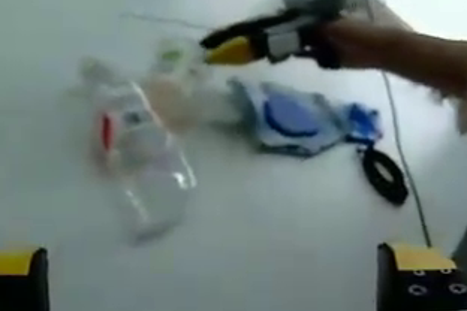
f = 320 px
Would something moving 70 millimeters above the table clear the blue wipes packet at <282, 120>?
yes
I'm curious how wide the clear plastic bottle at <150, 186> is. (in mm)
Measured across, the clear plastic bottle at <150, 186> comes to 60 millimeters.
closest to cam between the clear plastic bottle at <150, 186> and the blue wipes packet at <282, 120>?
When the clear plastic bottle at <150, 186> and the blue wipes packet at <282, 120> are compared by distance to the camera, the closer is the clear plastic bottle.
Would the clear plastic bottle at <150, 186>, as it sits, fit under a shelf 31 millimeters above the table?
no
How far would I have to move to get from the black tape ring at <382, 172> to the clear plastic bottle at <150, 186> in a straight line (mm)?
The direct distance between the black tape ring at <382, 172> and the clear plastic bottle at <150, 186> works out to 408 millimeters.
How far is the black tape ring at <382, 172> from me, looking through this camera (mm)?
The depth at the black tape ring at <382, 172> is 479 millimeters.
